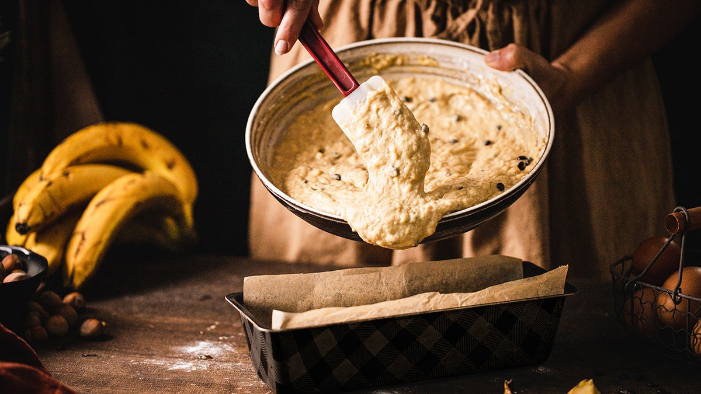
- Please compare the red-handled spatula and the bunch of ripe banana seen at (104, 199) and say which is nearer to the camera. Tell me briefly.
- Should be the red-handled spatula.
- How broad is the banana with brown spot seen at (115, 217)? Answer in a sentence.
- I'd estimate 43 mm.
- Say how far the bunch of ripe banana seen at (104, 199) is from the red-handled spatula seen at (336, 73). Answer in a sentence.
- I'd say 332 mm.
- What depth does the camera see the banana with brown spot seen at (115, 217) at? Answer in a sentence.
- The camera is 923 mm from the banana with brown spot seen at (115, 217).
